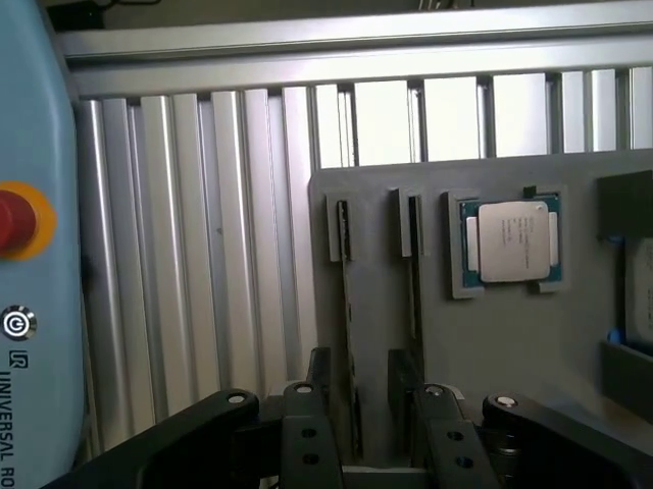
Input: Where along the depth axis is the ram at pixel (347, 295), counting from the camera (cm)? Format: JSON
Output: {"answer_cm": 20.7}
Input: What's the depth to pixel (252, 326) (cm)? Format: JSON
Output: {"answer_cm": 23.4}
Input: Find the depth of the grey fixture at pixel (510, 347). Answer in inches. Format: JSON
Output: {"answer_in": 9.0}
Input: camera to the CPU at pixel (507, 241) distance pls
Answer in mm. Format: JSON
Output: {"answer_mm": 211}
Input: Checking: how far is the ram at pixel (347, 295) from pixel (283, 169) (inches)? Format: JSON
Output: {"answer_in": 3.2}
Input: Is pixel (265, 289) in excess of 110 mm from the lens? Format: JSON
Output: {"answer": true}
